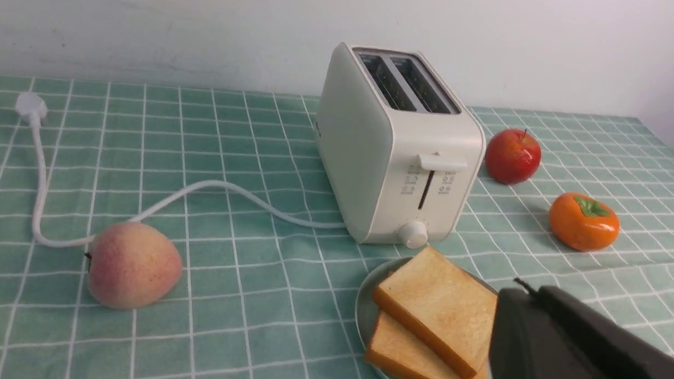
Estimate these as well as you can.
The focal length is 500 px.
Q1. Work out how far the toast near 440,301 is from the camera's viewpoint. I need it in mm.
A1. approx. 472 mm

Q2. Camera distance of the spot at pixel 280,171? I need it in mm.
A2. approx. 657 mm

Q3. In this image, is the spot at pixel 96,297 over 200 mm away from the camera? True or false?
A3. true

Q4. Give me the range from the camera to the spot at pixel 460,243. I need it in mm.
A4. approx. 615 mm

